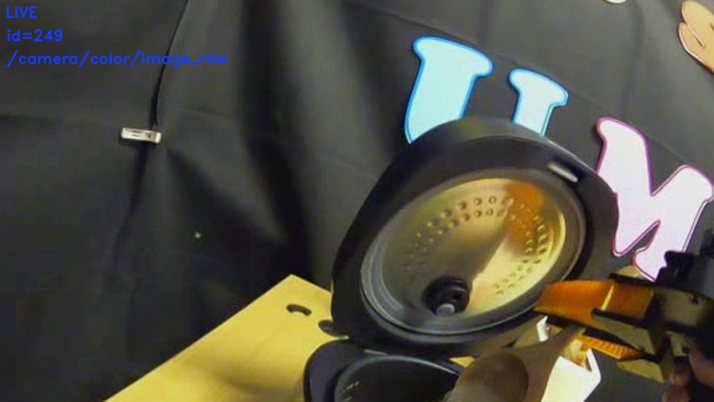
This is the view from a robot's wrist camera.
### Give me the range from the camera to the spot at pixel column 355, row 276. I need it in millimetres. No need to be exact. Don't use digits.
Three hundred forty-three millimetres.

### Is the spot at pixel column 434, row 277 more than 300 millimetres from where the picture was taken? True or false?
True.

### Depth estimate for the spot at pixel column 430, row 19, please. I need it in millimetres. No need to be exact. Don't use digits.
Eight hundred fifty-eight millimetres.

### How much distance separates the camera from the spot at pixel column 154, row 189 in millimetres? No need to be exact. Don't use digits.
Eight hundred ninety-nine millimetres.

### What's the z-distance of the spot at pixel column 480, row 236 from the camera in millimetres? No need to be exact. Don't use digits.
Three hundred fifty-two millimetres.

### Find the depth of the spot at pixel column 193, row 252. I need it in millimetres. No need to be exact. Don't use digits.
Nine hundred fifty-one millimetres.

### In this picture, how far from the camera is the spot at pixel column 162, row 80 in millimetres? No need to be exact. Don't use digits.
Eight hundred sixty-six millimetres.

